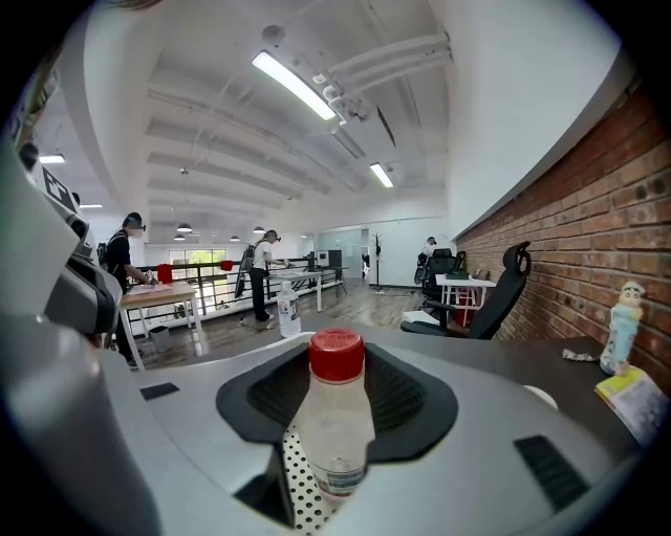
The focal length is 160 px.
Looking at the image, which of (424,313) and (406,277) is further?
(406,277)

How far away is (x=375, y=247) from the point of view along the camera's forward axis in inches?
196.21

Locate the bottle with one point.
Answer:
(337, 429)

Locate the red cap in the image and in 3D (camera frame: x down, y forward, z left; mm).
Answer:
[337, 356], at (54, 87, 1)

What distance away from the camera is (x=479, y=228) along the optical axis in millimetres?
1657

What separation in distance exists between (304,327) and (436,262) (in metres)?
2.85

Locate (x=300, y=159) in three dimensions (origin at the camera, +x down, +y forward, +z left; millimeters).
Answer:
(-2778, 3594, 985)

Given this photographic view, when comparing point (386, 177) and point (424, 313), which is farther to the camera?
point (386, 177)

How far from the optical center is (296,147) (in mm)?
2886

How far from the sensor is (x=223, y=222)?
17.399 ft

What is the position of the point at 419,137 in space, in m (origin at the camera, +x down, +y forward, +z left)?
(-2.342, 2.212, -1.472)

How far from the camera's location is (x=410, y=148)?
8.459 ft

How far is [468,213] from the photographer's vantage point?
1.72 meters

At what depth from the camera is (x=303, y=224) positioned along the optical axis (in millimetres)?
6092

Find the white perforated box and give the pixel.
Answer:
[296, 472]

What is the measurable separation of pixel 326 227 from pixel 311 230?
2.038 ft

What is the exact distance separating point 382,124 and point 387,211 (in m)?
3.26

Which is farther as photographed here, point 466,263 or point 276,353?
point 466,263

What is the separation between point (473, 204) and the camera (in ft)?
4.73

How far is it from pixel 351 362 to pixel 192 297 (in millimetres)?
1858
